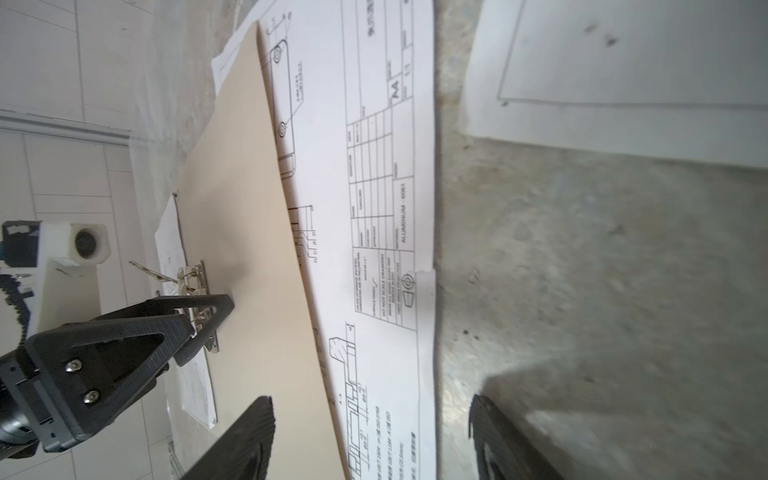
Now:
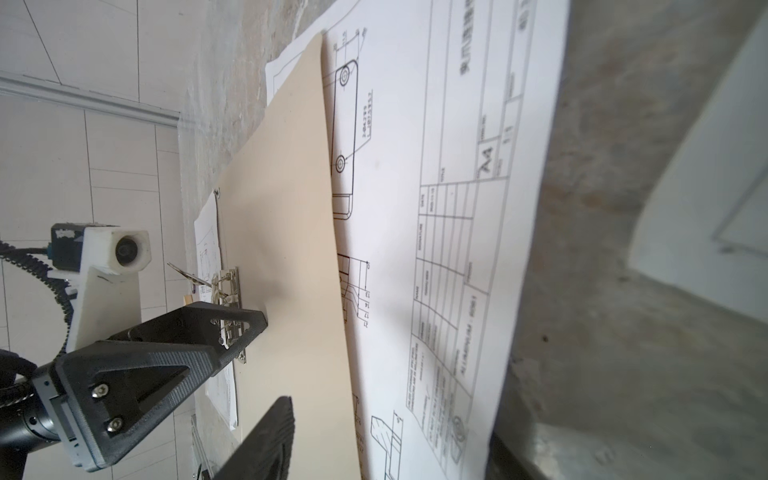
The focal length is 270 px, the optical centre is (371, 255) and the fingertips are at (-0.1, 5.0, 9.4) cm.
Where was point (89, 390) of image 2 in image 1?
[62, 365]
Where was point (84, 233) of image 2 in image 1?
[40, 226]
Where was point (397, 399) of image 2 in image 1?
[347, 310]
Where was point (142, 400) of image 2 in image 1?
[117, 380]
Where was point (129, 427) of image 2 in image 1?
[106, 397]
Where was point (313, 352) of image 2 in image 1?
[278, 324]
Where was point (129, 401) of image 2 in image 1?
[104, 377]
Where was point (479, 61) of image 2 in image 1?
[380, 25]
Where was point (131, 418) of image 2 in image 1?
[106, 391]
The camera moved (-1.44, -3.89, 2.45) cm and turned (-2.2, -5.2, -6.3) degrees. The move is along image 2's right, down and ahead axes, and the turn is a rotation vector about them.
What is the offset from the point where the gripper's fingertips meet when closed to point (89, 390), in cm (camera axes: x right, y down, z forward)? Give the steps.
Same point in image 1: (62, 365)
Lens distortion: small
Corrected for the turn = (62, 365) rotated by (2.2, 5.2, 6.3) degrees = (108, 314)
Shift in y = 314 - 390 = -76 px
Pixels from centre = 314 - 255 = 59 px
Depth = (focal length * move down - pixels from centre * move ahead) / shift = (270 * (-3.89) - 59 * 2.45) / (-76) = (-1050.3 - 144.55) / (-76) = -1194.85 / (-76) = 15.7 cm
Right of the camera: about -16.5 cm
Down from the camera: about 7.3 cm
Offset = (right, down, depth) - fingertips = (-16.5, 7.3, 15.7) - (-0.1, 5.0, 9.4) = (-16.4, 2.3, 6.3) cm
Between the fingers? no
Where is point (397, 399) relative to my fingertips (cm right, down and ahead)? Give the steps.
Same point in image 1: (347, 310)
Lens distortion: small
Corrected for the turn = (347, 310) rotated by (2.2, 5.2, 6.3) degrees = (366, 297)
Shift in y = 297 - 399 = -102 px
Pixels from centre = 297 - 255 = 42 px
Depth = (focal length * move down - pixels from centre * move ahead) / shift = (270 * (-3.89) - 42 * 2.45) / (-102) = (-1050.3 - 102.9) / (-102) = -1153.2 / (-102) = 11.3 cm
Right of the camera: about 1.1 cm
Down from the camera: about 5.6 cm
Offset = (right, down, depth) - fingertips = (1.1, 5.6, 11.3) - (-0.1, 5.0, 9.4) = (1.2, 0.6, 1.9) cm
Between the fingers? maybe
